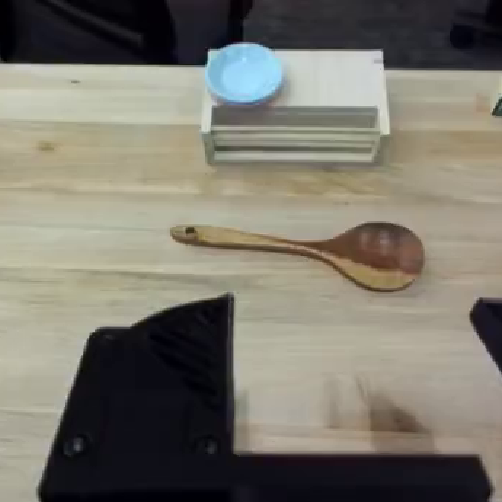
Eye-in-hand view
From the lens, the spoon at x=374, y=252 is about 50 cm away.
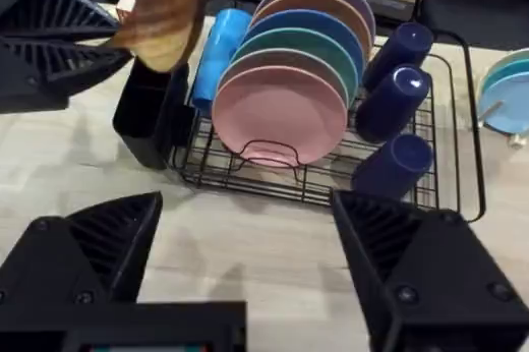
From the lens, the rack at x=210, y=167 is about 55 cm away.
